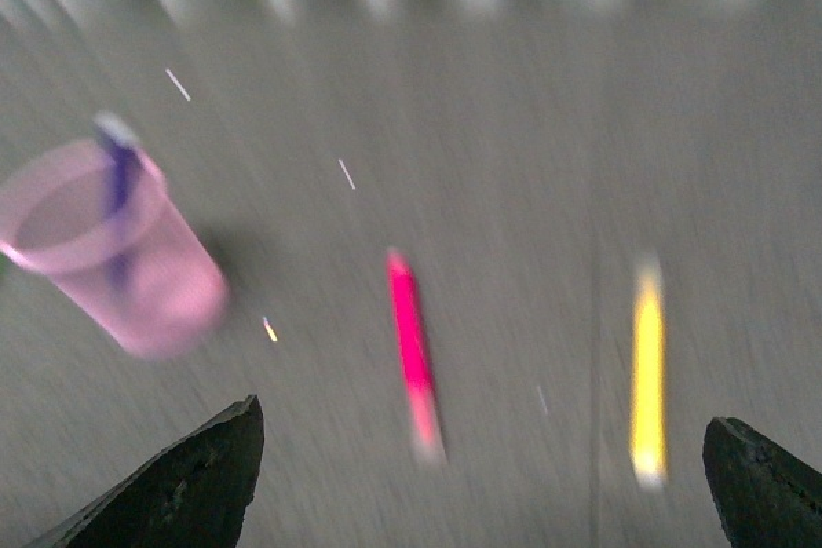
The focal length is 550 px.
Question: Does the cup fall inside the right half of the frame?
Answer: no

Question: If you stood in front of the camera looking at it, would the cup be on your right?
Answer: yes

